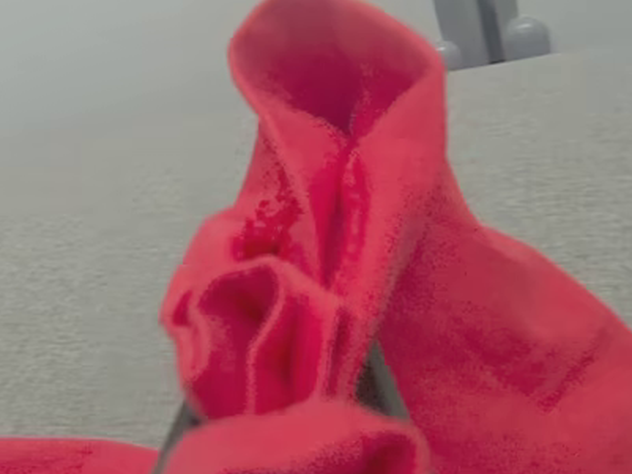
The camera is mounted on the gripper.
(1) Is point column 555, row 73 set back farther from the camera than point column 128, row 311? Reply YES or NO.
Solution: YES
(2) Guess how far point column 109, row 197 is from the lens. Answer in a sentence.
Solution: Looking through the camera, point column 109, row 197 is about 39.6 cm away.
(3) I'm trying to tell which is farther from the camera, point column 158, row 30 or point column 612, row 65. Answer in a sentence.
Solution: Between point column 158, row 30 and point column 612, row 65, the one lying at greater depth is point column 158, row 30.
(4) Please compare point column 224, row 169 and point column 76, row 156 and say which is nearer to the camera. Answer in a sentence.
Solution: Of the two, point column 224, row 169 and point column 76, row 156, the one nearest the camera is point column 224, row 169.
